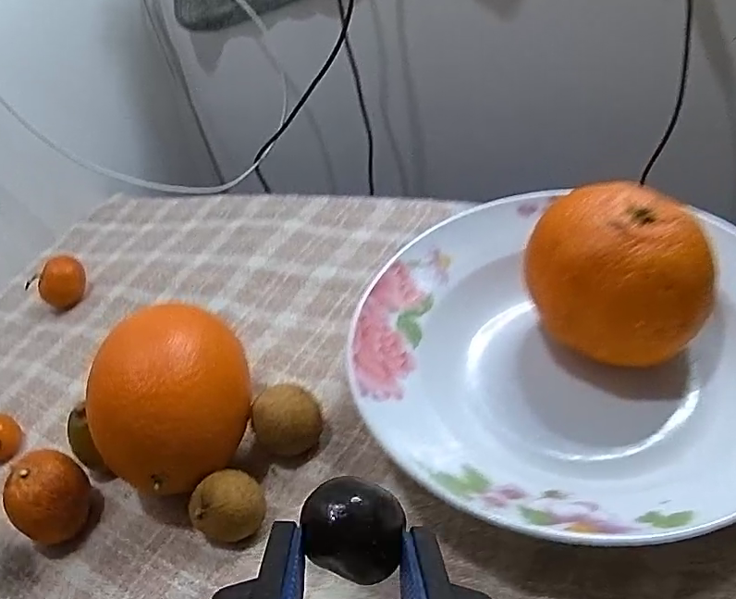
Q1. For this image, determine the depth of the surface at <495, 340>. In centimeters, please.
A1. The surface at <495, 340> sits about 22.9 centimeters away.

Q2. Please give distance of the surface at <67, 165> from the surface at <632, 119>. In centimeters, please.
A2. 49.3 centimeters

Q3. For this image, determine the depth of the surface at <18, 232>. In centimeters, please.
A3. Approximately 44.4 centimeters.

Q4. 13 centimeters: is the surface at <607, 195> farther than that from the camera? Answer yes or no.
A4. yes

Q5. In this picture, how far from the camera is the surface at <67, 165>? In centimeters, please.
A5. The depth is 48.2 centimeters.

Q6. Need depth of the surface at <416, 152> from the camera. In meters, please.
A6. Maybe 0.520 meters.

